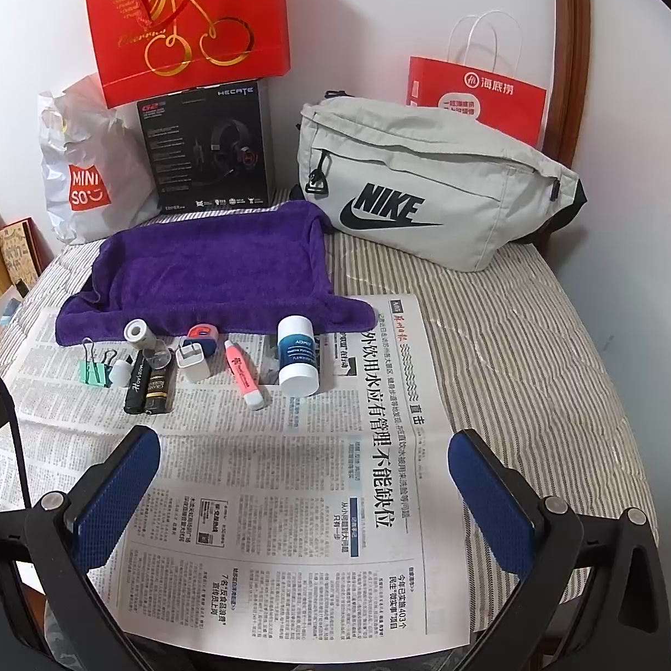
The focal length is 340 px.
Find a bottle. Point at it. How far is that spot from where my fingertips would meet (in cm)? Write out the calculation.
Where the fingertips would meet: at (307, 426), depth ≈ 12.9 cm
Bottle: at (296, 355), depth ≈ 30.4 cm
Ahead = object depth − fingertip depth = 30.4 − 12.9 = 17.5 cm
Right of the fingertips ≈ -0.9 cm
Down from the fingertips ≈ -1.7 cm
Total distance = √(ahead² + right² + down²) = √(17.5² + (-0.9)² + (-1.7)²) = 17.6 cm
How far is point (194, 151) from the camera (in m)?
0.491
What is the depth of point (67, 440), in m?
0.274
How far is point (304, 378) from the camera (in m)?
0.293
